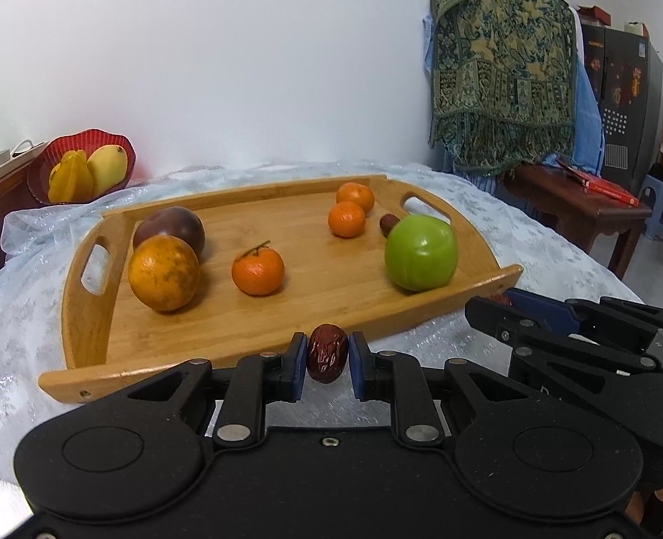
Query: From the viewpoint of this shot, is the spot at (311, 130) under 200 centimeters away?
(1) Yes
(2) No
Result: (1)
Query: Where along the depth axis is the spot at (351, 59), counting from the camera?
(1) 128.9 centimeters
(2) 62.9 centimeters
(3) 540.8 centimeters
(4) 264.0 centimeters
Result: (2)
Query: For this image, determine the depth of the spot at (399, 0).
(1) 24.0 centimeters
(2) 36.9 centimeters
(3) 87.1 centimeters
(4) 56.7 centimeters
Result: (4)
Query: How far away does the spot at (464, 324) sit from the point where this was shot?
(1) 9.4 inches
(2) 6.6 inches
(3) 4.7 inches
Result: (1)
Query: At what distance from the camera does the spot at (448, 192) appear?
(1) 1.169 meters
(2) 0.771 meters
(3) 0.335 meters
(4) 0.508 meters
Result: (4)
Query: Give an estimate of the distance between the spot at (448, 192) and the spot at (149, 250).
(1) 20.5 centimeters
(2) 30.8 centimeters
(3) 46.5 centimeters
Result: (3)
